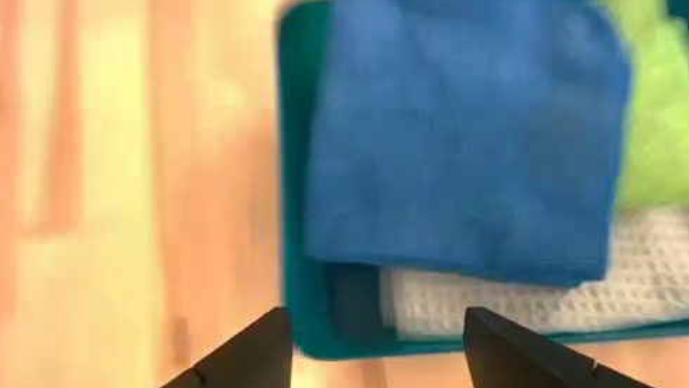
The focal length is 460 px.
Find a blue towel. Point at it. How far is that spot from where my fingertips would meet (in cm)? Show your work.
Where the fingertips would meet: pixel (391, 327), depth ≈ 10.9 cm
Blue towel: pixel (472, 95), depth ≈ 21.5 cm
Forward = object depth − fingertip depth = 21.5 − 10.9 = 10.6 cm
Right of the fingertips ≈ 4.8 cm
Down from the fingertips ≈ -9.0 cm
Distance = √(forward² + right² + down²) = √(10.6² + 4.8² + (-9.0)²) = 14.7 cm
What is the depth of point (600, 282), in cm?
21.6
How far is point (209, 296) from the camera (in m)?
0.272
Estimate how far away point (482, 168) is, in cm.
21.1
